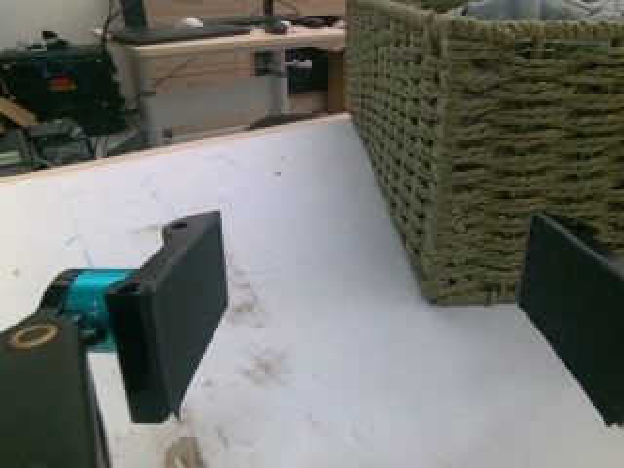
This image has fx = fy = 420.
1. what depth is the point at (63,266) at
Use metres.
About 0.235 m
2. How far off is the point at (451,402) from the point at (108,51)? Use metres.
About 2.722 m
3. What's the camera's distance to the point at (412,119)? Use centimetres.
About 20.6 cm
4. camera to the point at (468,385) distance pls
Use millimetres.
About 160 mm
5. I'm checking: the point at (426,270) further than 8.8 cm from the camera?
Yes
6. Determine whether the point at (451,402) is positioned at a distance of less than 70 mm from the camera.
No
